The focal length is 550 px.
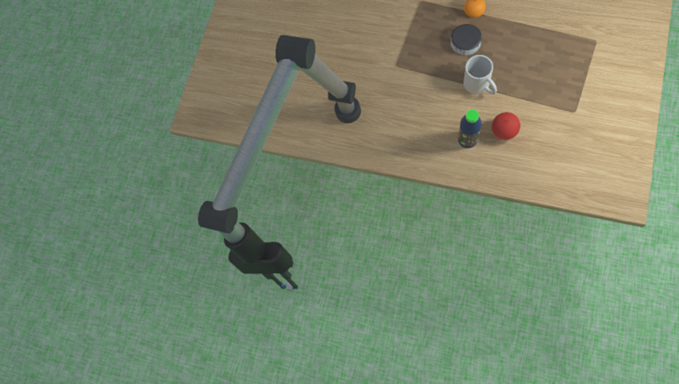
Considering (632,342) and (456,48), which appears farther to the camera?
(632,342)

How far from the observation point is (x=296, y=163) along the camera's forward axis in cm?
226.7

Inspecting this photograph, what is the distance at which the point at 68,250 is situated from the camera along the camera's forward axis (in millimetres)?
2313

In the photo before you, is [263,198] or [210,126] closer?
[210,126]

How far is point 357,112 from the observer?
152.8 centimetres

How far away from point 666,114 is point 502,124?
1.07 meters

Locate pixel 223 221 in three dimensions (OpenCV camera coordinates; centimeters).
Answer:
(-22.8, 5.8, 107.5)

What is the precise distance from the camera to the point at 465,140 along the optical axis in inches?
56.47

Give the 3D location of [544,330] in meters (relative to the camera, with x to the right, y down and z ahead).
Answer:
(0.727, 0.494, 1.940)

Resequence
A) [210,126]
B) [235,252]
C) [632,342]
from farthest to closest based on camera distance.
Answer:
[632,342] > [210,126] > [235,252]

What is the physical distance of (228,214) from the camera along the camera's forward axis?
3.541 ft

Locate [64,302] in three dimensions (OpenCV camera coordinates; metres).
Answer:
(-1.133, 0.457, 2.249)

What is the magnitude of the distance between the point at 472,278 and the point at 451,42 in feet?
2.96

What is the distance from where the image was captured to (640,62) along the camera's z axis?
1.48 m

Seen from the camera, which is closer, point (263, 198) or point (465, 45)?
point (465, 45)

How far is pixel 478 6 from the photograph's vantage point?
154.1cm

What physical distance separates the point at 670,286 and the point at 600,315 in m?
0.26

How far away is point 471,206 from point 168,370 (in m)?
1.33

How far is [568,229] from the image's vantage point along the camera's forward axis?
6.647 feet

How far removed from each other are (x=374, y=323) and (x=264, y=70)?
1.01 m

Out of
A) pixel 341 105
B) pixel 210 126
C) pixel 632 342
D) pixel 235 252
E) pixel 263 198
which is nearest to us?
pixel 235 252

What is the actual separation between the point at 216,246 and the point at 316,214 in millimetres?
428

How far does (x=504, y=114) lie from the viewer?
4.690 feet
